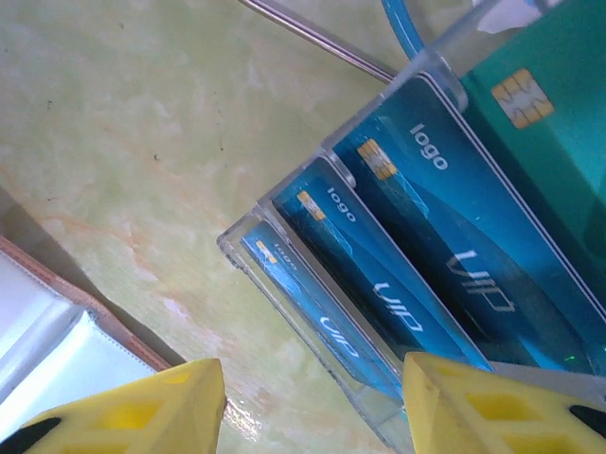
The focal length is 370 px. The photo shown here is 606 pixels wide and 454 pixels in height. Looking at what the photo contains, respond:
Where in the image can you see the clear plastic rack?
(292, 317)

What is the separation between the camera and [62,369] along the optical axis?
167mm

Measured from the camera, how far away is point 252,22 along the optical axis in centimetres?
16.2

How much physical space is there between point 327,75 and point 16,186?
5.97 inches

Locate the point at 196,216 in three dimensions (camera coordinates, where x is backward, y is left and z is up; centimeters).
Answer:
(-17.1, 5.0, 0.5)

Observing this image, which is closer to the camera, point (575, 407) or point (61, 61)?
point (575, 407)

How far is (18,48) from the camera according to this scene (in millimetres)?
163

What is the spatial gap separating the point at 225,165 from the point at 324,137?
4.7 cm

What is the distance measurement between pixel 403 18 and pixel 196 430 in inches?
6.64

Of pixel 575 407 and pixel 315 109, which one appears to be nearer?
pixel 575 407

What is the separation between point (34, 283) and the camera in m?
0.160

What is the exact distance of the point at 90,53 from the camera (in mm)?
163

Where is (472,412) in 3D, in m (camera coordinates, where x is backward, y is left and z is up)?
(-0.062, -0.028, -0.032)

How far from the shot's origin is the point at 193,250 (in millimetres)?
172

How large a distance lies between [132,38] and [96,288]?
116mm

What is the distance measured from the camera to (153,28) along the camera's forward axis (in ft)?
0.532

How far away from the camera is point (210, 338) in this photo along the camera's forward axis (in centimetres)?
17.6
